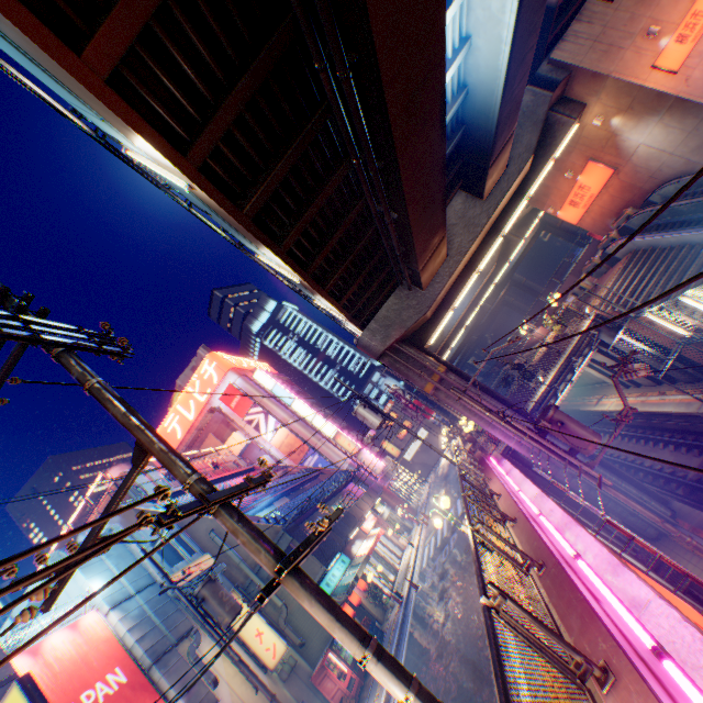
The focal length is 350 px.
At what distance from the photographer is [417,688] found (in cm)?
290

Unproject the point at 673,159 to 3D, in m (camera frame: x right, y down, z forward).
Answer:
(16.88, -10.04, 18.41)

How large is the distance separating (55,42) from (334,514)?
6.35 m

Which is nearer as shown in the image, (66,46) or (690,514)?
(66,46)

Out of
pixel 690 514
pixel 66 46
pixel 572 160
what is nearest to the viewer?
pixel 66 46

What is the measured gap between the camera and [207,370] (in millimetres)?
46844

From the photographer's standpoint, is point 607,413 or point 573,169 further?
point 607,413

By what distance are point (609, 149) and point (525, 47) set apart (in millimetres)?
12889

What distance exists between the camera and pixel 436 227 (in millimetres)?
14016

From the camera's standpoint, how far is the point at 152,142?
524cm

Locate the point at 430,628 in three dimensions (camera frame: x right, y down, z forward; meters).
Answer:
(2.93, 10.33, 13.09)

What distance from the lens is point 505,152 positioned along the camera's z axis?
16.3 meters

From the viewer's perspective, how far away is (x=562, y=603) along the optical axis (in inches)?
191

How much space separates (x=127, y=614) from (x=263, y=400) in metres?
31.5

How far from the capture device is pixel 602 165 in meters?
21.1

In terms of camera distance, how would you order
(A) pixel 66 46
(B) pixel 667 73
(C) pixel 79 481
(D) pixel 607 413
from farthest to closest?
(C) pixel 79 481 → (D) pixel 607 413 → (B) pixel 667 73 → (A) pixel 66 46

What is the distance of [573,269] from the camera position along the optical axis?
34125 mm

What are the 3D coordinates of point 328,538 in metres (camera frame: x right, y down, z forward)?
(-1.35, 11.26, 21.12)

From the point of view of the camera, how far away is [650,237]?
18062 mm

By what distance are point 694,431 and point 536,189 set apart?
61.2ft

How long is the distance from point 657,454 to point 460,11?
23.4 m

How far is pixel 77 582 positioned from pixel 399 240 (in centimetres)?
1882

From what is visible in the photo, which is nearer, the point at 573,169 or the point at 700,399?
the point at 700,399
